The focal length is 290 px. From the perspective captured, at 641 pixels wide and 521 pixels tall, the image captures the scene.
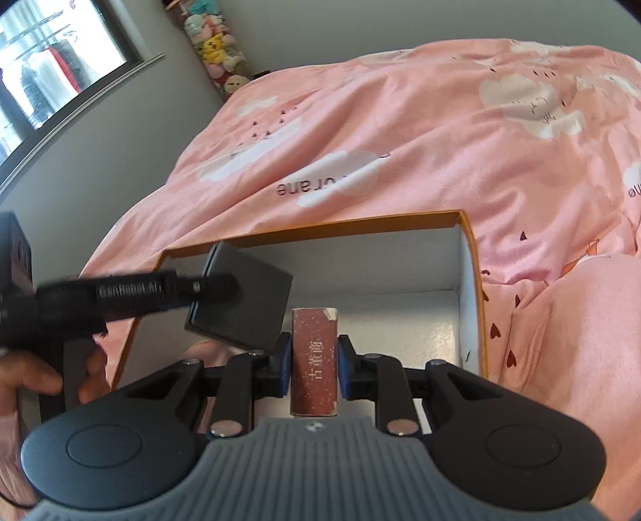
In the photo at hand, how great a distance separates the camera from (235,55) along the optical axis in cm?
154.5

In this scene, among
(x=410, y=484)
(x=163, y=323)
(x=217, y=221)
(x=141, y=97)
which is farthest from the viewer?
(x=141, y=97)

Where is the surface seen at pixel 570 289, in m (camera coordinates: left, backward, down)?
(-0.209, -0.179, 0.016)

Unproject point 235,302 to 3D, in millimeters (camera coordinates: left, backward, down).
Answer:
(53, -198, 22)

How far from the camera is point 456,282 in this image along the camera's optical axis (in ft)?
0.860

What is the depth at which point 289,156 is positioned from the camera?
42.3 cm

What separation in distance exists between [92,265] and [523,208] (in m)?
0.710

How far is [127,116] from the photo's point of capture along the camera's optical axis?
120.4cm

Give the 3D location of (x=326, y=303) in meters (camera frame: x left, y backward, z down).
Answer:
(-0.012, -0.322, 0.036)

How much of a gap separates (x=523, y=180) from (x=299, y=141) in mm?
315

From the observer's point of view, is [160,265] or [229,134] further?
[229,134]

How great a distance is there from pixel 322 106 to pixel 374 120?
11.3cm

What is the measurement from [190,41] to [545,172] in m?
2.139

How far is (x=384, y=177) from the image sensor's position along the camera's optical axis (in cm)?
35.2

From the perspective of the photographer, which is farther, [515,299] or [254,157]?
[254,157]

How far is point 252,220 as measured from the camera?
1.390 ft

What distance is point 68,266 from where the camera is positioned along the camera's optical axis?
1020 mm

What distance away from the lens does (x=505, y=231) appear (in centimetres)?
27.5

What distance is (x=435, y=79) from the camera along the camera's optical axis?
35.7cm

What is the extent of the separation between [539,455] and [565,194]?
38.4cm

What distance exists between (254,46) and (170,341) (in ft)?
6.714

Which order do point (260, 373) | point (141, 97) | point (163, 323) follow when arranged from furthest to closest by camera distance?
point (141, 97), point (163, 323), point (260, 373)
